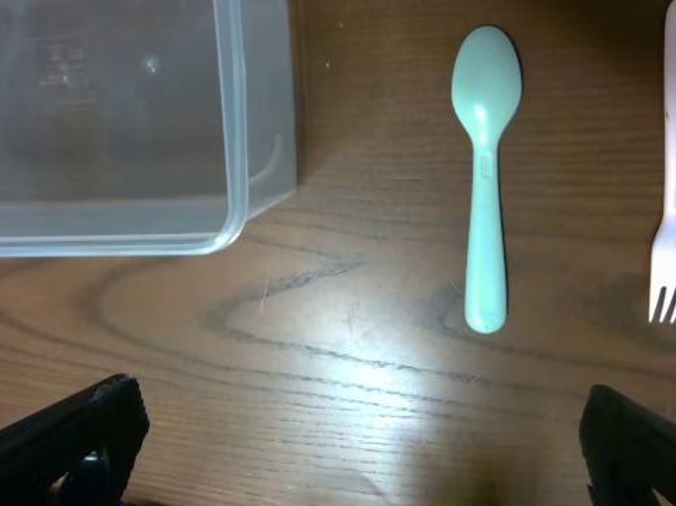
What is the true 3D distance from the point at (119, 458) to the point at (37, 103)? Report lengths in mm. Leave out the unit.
286
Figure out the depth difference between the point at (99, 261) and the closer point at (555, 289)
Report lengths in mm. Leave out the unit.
68
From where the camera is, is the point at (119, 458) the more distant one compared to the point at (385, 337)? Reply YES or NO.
NO.
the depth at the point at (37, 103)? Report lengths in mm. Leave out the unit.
294
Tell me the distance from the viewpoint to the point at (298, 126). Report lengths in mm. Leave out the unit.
258
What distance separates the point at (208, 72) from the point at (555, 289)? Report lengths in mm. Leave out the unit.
229
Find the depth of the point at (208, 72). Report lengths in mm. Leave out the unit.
263
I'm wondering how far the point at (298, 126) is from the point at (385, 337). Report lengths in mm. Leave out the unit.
133
